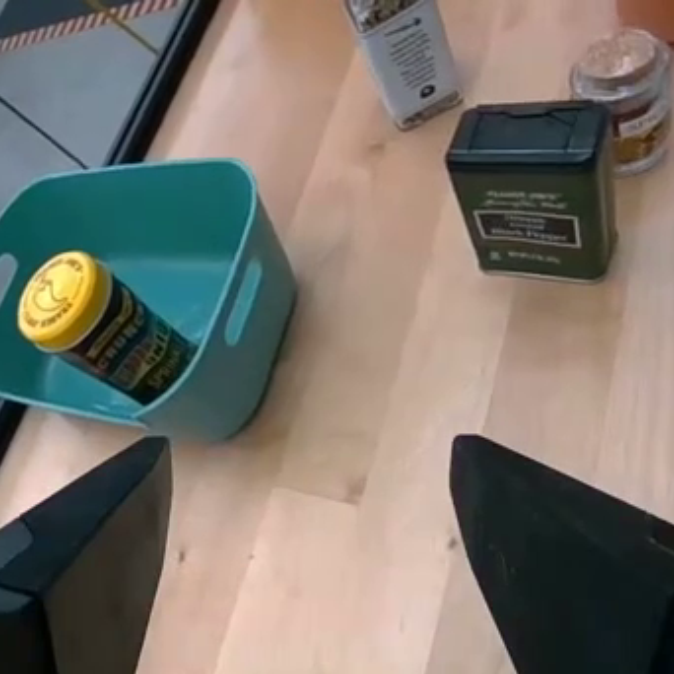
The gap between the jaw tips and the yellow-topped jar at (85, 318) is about 203 mm.
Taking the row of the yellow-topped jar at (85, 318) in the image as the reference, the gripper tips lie below it.
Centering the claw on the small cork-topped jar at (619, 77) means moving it 147 mm to the right and 77 mm up.
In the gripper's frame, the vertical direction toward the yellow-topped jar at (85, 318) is down.
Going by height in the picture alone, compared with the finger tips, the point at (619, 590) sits lower.
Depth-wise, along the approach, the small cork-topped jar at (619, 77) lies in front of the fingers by 196 mm.
